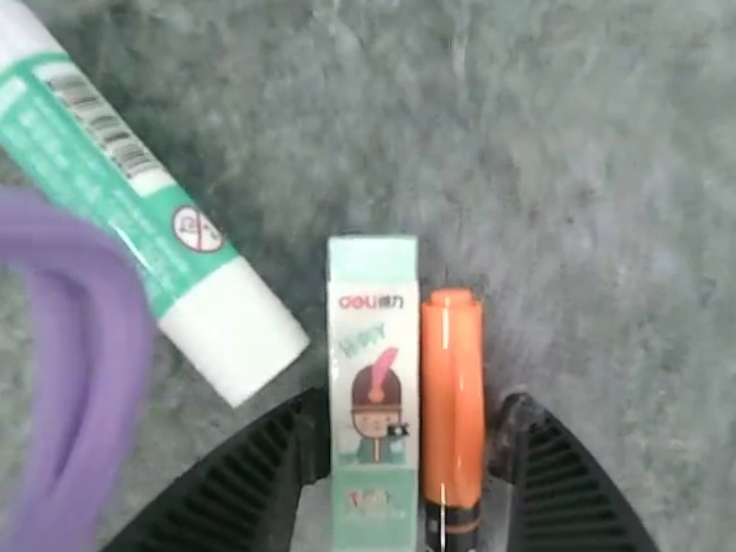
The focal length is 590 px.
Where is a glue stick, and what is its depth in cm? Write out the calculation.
Pixel: (120, 195)
Edge pixels: (85, 218), (156, 157)
Size in pixels = sqrt((156 - 85)^2 + (218 - 157)^2) = 94 px
Physical size: about 1.6 cm
Depth = focal length * physical size / size in pixels = 590 * 1.6 / 94 = 10.0 cm
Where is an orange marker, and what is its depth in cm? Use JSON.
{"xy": [453, 418], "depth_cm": 11.2}
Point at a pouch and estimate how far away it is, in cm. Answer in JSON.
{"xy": [68, 392], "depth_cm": 12.4}
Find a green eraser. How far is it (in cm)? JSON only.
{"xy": [375, 413], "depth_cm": 11.4}
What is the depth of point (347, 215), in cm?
12.1
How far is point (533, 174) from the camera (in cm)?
11.9
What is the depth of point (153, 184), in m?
0.104
